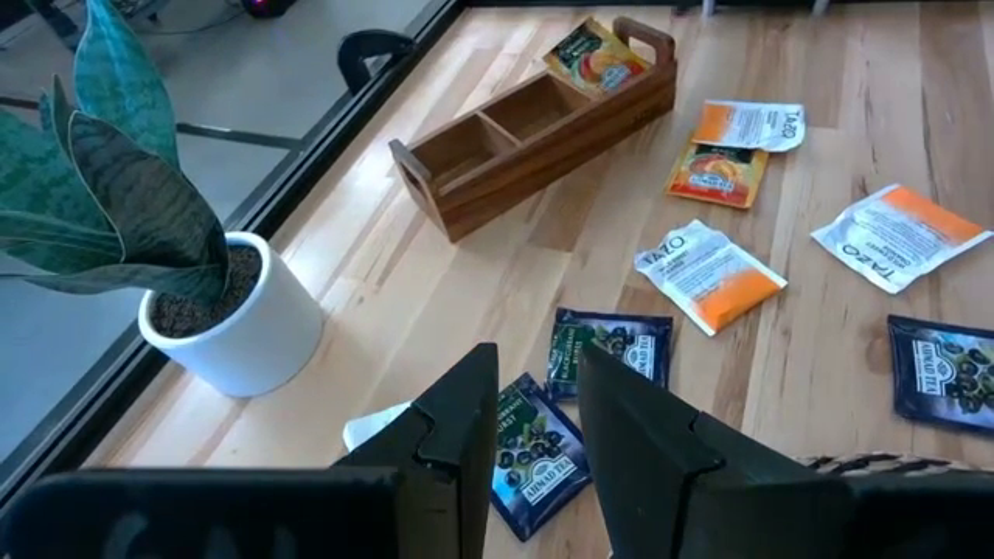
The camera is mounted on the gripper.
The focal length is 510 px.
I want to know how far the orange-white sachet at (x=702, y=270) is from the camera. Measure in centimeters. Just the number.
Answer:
34.2
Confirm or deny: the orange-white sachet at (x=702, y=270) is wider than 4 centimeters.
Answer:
yes
